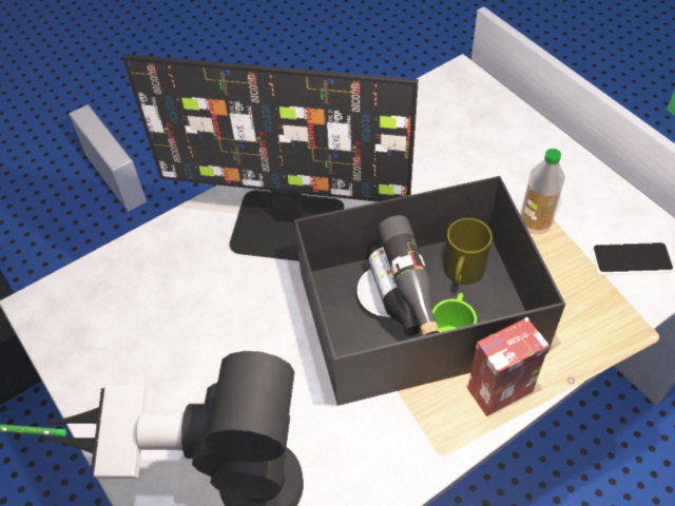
The mug at [464, 261] — depth? Looks like 1.50m.
is the surface at [231, 260] behind the bottle at [408, 270] depth-wise Yes.
Estimate the real-world distance between the bottle at [408, 270] and the mug at [464, 261]. Close to 0.16m.
how far is it the surface at [231, 260] to the monitor at [276, 138] The distance is about 0.30m.
Depth check: which is nearer the camera, the surface at [636, 257] or the surface at [426, 305]? The closer one is the surface at [426, 305].
How far into the scene is the monitor at [276, 138], counting from the camera? 1.45m or so.
What's the z-distance of the surface at [185, 335] from the camera? Roughly 1.52m.
Roughly how far is the surface at [185, 335] from the surface at [426, 305] in the actual scene? Roughly 0.47m.
